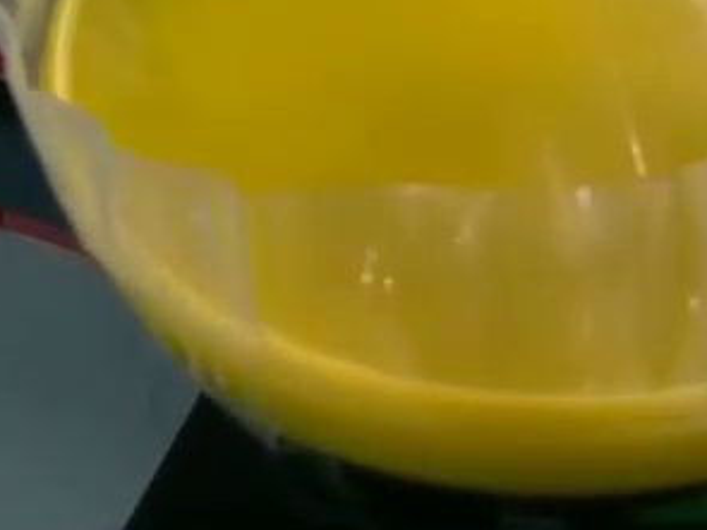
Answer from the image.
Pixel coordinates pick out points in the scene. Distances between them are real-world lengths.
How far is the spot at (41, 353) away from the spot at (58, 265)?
14 centimeters
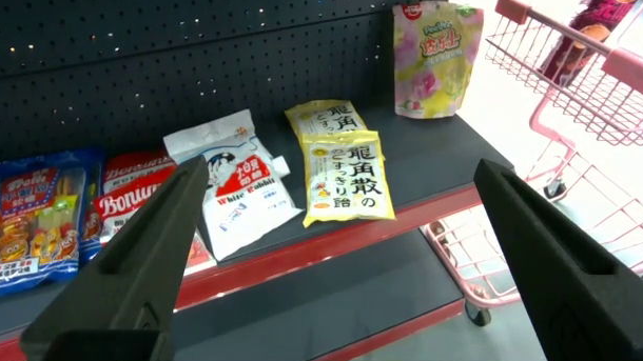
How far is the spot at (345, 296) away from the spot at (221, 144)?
49 centimeters
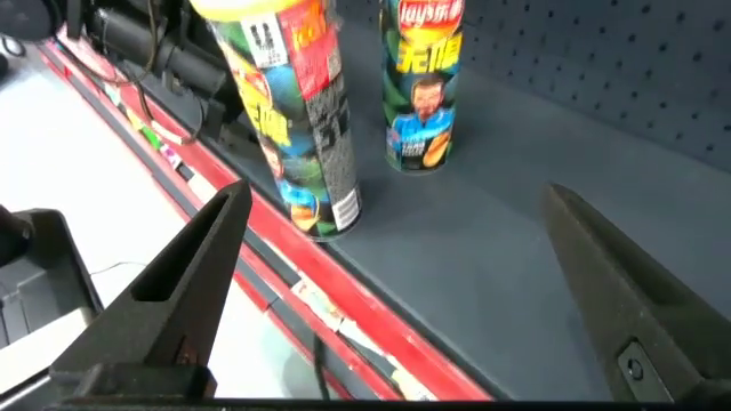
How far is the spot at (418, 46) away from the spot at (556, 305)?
20 centimeters
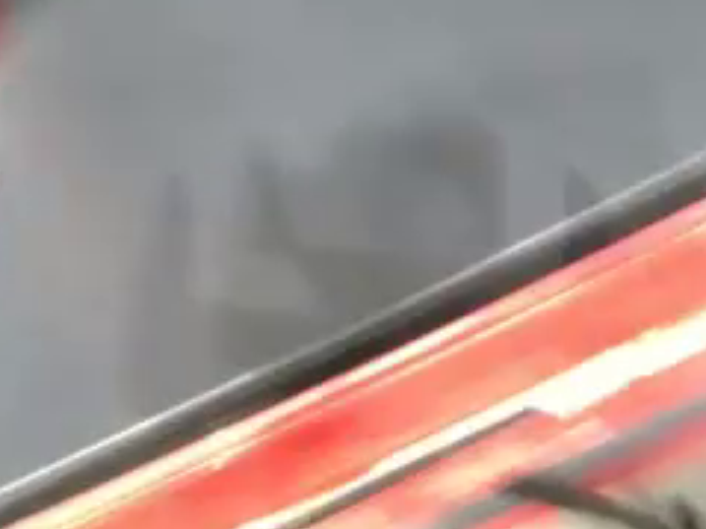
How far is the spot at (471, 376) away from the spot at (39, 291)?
12 centimeters
